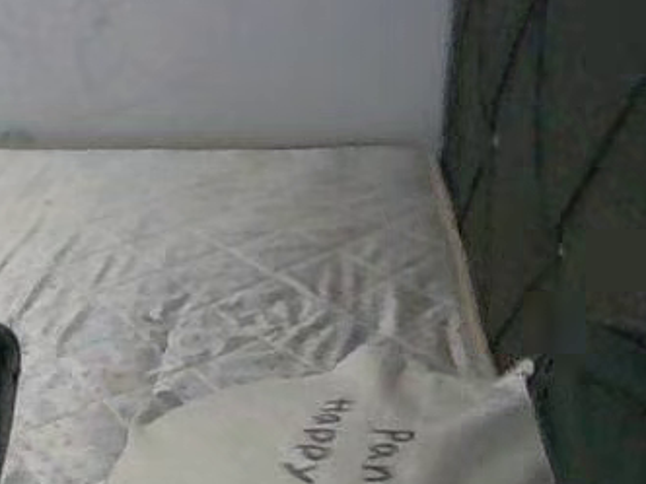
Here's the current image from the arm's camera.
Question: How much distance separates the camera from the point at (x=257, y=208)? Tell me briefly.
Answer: Along the camera's viewing axis, the point at (x=257, y=208) is 111.6 cm out.

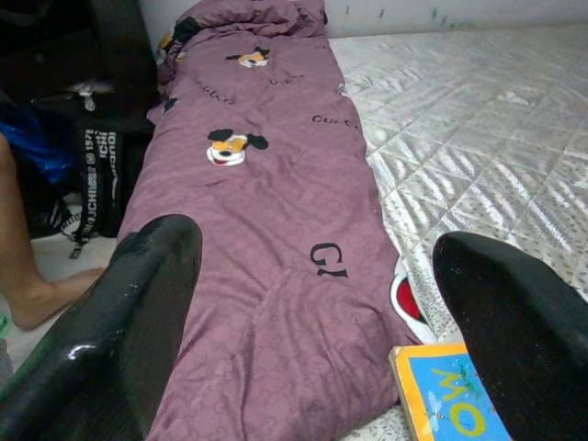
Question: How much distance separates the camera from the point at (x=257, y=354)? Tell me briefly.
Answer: Along the camera's viewing axis, the point at (x=257, y=354) is 37.6 cm out.

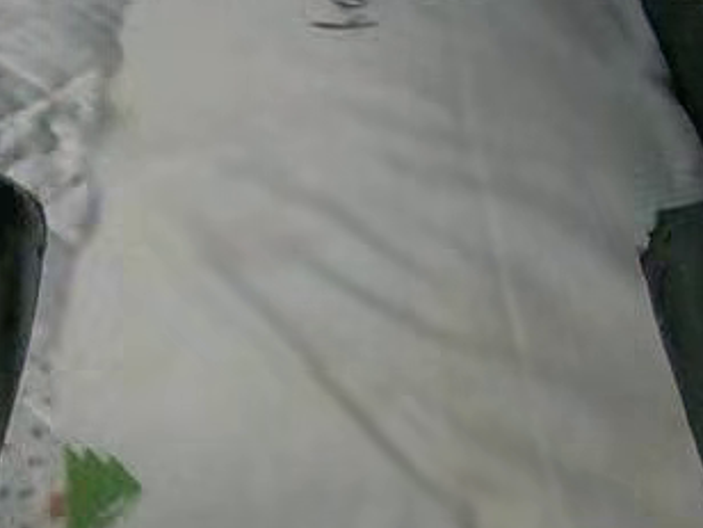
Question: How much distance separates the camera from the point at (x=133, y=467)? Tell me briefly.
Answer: Along the camera's viewing axis, the point at (x=133, y=467) is 34.6 cm out.

